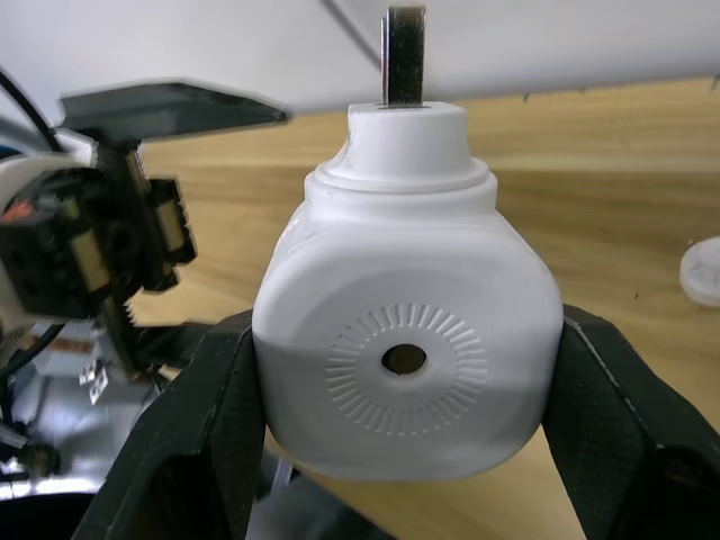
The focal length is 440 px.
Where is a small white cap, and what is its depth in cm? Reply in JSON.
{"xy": [704, 271], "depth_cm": 20.5}
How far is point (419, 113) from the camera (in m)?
0.071
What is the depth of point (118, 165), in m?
0.145
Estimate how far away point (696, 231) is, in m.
0.219
